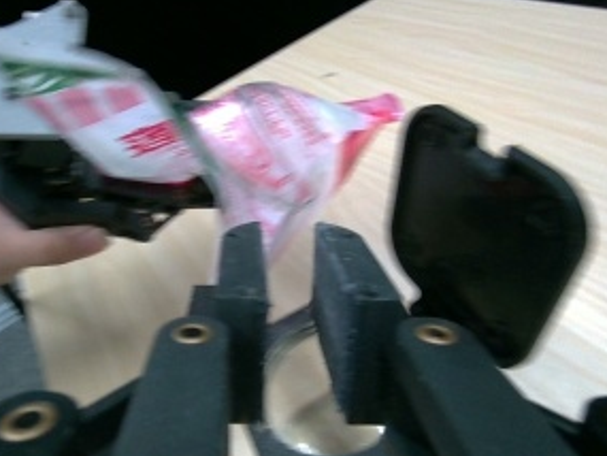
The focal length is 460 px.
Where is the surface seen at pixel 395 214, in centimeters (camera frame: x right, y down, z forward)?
(3.6, -0.6, 19.3)

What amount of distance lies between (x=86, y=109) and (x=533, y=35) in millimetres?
469

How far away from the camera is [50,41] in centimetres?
16.7

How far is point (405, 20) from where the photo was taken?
57.3cm

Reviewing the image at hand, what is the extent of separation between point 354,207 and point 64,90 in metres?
0.244

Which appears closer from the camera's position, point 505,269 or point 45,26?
point 505,269

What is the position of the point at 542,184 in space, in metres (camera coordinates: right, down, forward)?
(0.060, -0.011, 0.126)

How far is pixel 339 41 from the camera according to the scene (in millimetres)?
573

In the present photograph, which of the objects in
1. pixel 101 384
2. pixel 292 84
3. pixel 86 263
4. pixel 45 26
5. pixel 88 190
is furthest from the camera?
pixel 292 84

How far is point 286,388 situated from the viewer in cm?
26.8

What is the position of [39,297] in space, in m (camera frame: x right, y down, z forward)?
(-0.224, 0.059, 0.367)

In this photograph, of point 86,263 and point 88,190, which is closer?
point 88,190

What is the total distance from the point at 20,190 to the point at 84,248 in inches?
1.62

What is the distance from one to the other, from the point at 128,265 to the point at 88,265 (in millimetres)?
42

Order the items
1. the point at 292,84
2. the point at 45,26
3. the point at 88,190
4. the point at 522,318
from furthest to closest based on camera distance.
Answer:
the point at 292,84, the point at 88,190, the point at 45,26, the point at 522,318

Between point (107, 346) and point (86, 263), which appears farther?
point (86, 263)

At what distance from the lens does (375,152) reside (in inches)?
15.98

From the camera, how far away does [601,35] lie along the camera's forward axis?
457mm

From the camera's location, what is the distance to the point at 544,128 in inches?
14.99

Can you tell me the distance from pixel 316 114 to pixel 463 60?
13.39 inches

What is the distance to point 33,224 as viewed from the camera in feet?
0.678

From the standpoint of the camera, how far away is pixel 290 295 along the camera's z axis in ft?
1.033

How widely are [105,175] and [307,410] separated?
164mm
